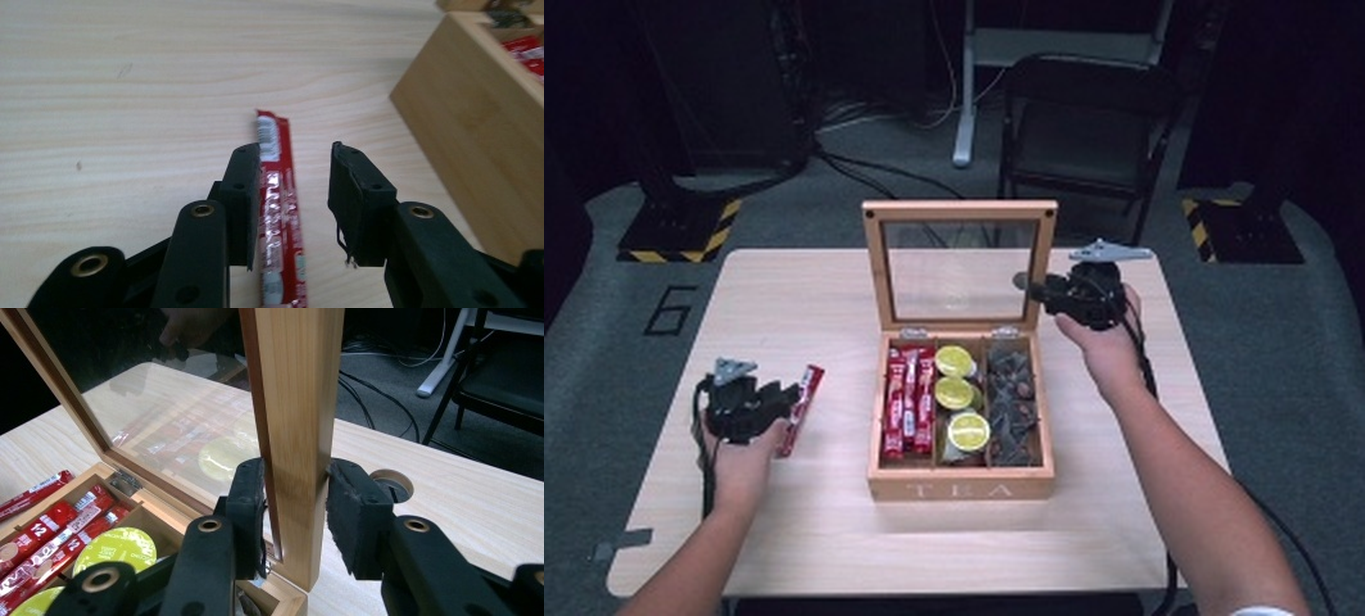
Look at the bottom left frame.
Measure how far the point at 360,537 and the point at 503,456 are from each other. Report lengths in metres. About 1.437 m.
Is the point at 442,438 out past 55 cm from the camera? Yep.
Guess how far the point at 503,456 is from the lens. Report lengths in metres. 1.155 m or so.
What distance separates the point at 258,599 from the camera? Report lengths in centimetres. 19.1 cm.
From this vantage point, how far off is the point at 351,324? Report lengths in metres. The depth is 1.913 m.
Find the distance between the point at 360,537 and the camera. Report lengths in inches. That's 2.9 in.
